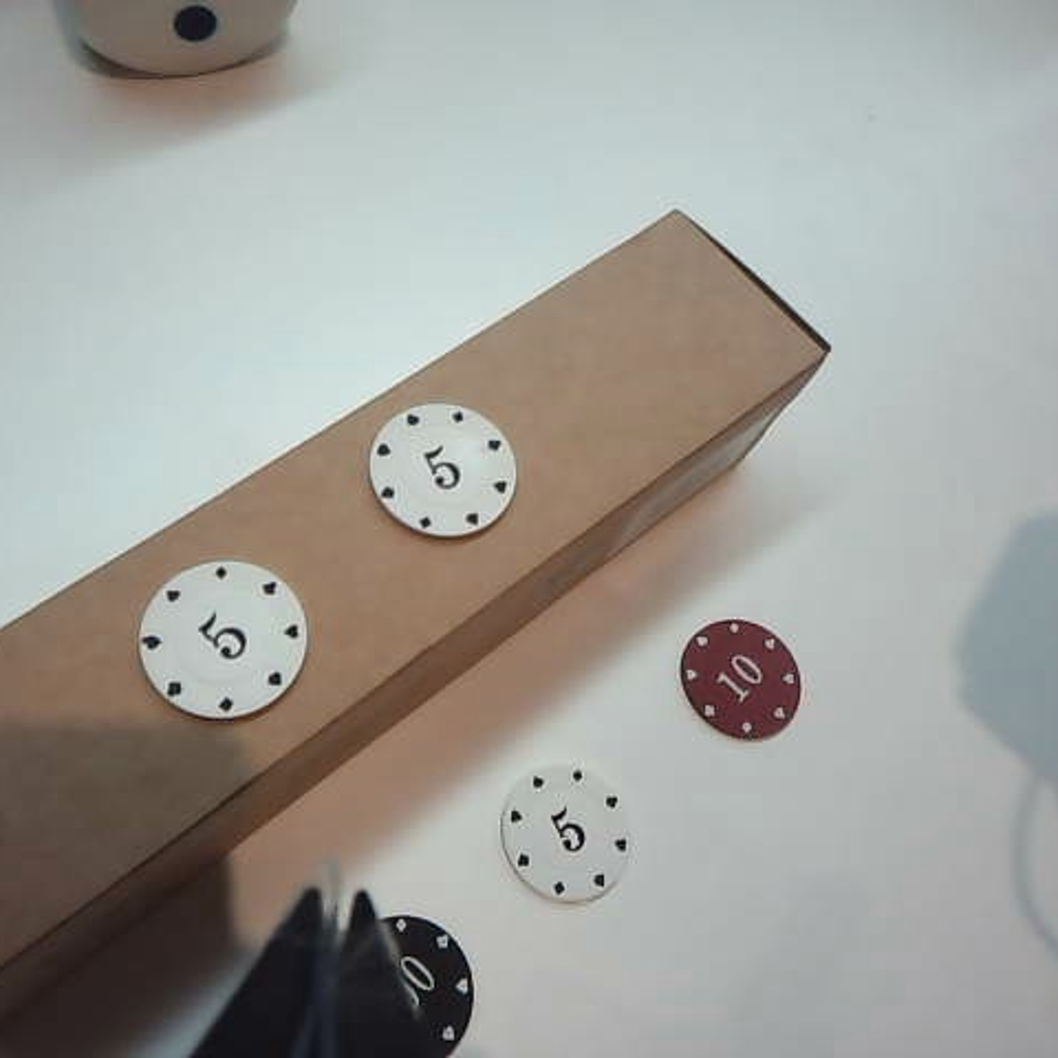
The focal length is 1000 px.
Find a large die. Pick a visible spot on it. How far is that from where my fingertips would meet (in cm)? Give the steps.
Where the fingertips would meet: at (330, 932), depth ≈ 9.5 cm
Large die: at (142, 34), depth ≈ 36.7 cm
Forward = object depth - fingertip depth = 36.7 - 9.5 = 27.2 cm
Right of the fingertips ≈ -9.5 cm
Down from the fingertips ≈ -21.9 cm
Total distance = sqrt(forward^2 + right^2 + down^2) = sqrt(27.2^2 + (-9.5)^2 + (-21.9)^2) = 36.2 cm
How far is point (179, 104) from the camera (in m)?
0.38
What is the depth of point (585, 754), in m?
0.31
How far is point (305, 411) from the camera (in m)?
0.34
